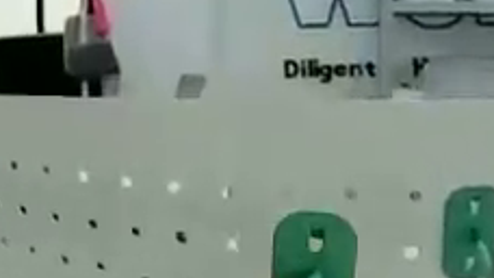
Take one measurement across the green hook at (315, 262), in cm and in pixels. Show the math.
Physical size ≈ 2.5 cm
Endpoints: (271, 262), (356, 262)
Apparent size = 356 − 271 = 85 px
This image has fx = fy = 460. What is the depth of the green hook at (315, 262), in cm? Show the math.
Distance from the camera = focal length × physical size / apparent size = 460 × 2.5 / 85 = 13.5 cm
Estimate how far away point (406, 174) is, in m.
0.178
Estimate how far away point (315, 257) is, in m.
0.125
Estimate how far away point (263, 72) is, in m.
2.676
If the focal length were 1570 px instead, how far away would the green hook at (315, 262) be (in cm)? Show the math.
Distance from the camera = focal length × physical size / apparent size = 1570 × 2.5 / 85 = 46.2 cm
